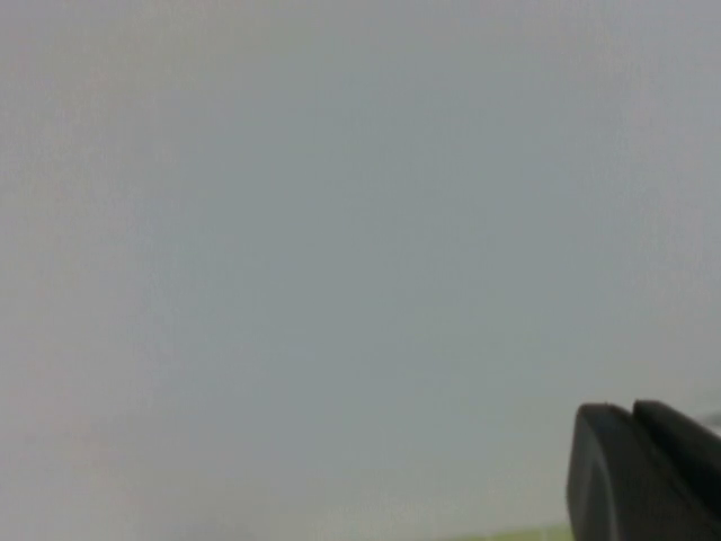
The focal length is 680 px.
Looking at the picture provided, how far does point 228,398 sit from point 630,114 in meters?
0.323

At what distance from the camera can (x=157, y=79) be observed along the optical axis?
390 mm

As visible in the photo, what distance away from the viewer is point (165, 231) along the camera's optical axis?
41.8 cm

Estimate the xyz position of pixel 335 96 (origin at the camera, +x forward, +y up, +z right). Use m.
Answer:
(0.397, 0.110, -0.012)

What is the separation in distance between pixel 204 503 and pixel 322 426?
0.120 metres

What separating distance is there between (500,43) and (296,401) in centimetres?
27.2

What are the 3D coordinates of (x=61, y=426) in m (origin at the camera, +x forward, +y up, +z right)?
(0.495, -0.101, -0.212)

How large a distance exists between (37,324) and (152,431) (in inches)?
4.41

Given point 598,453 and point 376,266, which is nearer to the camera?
point 598,453

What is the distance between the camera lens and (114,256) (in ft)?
1.404

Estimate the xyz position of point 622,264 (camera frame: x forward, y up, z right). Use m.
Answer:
(0.447, 0.014, 0.173)

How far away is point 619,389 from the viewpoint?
49.4 centimetres

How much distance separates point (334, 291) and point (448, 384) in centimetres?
11.3

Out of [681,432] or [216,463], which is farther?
[216,463]

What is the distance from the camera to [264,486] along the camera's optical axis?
0.530m

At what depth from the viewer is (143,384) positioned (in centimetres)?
48.1

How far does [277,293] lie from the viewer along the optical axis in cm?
44.2

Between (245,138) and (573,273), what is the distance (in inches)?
8.86

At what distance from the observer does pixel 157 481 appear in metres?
0.525

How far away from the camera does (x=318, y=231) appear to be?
42.0 centimetres

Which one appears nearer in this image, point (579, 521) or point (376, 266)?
point (579, 521)
